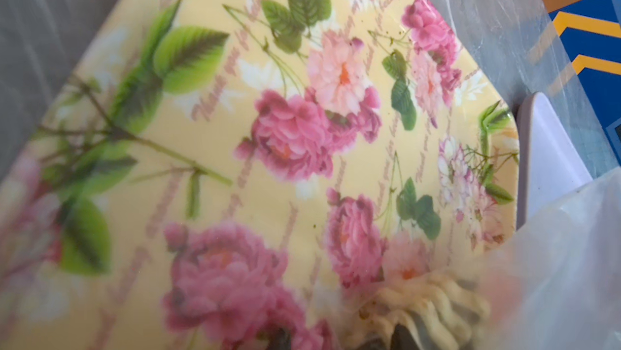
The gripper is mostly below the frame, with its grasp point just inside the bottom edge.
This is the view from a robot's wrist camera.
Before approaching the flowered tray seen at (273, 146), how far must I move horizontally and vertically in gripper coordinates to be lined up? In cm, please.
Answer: It's 2.3 cm left and 4.2 cm up in the gripper's frame.
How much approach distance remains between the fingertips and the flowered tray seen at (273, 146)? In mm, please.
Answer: Looks like 36 mm.
